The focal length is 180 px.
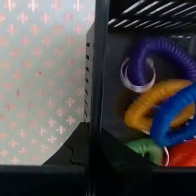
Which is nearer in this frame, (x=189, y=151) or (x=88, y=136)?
(x=88, y=136)

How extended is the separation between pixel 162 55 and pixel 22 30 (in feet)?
0.493

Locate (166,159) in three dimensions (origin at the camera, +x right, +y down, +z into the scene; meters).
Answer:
(0.067, 0.062, 0.188)

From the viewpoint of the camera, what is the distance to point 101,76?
0.241ft

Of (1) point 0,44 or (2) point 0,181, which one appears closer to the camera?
(2) point 0,181

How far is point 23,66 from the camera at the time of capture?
194mm

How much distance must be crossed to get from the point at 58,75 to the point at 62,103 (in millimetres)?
35

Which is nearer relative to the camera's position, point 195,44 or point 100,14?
point 100,14

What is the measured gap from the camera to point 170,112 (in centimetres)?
16.5

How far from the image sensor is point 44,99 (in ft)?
0.684

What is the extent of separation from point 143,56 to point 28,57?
0.123m

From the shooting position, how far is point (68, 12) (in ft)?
0.646

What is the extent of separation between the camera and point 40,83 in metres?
0.203

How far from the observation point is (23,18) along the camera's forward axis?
18.5 cm

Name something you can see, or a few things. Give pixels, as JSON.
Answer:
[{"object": "small black mesh basket", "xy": [159, 22]}]

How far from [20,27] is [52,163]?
0.177 metres

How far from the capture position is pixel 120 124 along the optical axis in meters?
0.188

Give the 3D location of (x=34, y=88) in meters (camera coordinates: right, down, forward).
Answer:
(-0.075, -0.012, 0.203)
